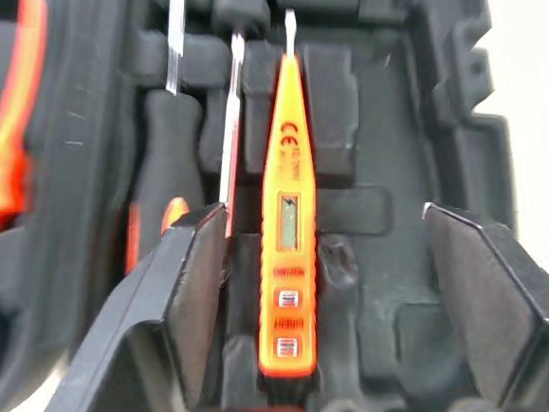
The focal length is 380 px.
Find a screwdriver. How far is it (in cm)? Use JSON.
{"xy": [288, 337], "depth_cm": 11.3}
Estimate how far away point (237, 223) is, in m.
0.134
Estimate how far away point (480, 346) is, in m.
0.087
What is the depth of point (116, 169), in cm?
12.5
